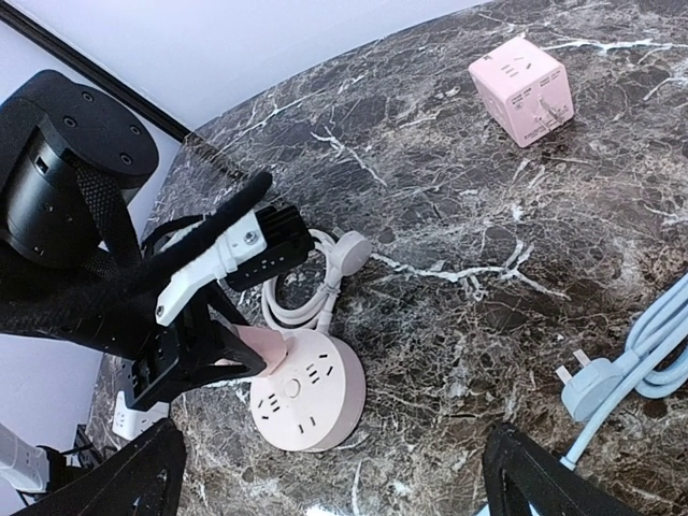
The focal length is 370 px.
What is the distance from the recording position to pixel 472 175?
0.955 feet

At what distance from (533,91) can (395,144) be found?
0.526ft

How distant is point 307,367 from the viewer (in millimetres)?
278

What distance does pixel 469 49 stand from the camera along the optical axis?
35.4 cm

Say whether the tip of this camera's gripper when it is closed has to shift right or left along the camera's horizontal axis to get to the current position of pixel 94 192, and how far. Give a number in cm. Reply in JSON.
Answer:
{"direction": "left", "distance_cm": 8.4}

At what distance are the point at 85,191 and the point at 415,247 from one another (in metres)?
0.246

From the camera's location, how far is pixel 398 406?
25.1cm

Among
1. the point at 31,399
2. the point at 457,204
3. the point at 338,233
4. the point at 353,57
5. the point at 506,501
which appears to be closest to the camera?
the point at 506,501

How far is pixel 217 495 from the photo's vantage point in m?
0.312

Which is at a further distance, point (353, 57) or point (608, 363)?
point (353, 57)

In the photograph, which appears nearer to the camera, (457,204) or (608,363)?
(608,363)

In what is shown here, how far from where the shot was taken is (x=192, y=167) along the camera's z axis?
2.213ft

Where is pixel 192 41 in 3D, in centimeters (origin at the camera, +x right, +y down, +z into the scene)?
(-26.1, -40.2, 56.7)

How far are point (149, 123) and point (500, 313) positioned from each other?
33.97 inches

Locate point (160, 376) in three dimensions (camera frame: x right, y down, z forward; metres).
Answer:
(-0.092, 0.062, 0.175)

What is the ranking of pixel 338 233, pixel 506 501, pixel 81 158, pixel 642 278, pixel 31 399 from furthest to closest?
pixel 31 399
pixel 338 233
pixel 642 278
pixel 81 158
pixel 506 501

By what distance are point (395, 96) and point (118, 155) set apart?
34.8 cm

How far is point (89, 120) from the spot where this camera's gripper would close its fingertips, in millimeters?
141

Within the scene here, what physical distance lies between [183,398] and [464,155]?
0.412m

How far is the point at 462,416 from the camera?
22.0 cm

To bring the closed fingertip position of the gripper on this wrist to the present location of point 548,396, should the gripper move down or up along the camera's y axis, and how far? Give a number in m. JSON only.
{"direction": "down", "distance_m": 0.033}

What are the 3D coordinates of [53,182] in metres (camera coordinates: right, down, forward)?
(-0.099, -0.027, 0.102)

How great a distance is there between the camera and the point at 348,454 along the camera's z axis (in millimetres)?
256

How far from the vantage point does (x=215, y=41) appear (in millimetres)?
563

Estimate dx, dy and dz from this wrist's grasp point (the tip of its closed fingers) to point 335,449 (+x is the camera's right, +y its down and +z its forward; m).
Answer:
(0.001, 0.098, 0.170)

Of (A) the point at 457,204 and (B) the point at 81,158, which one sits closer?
(B) the point at 81,158

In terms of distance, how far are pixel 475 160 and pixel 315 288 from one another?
18.6 centimetres
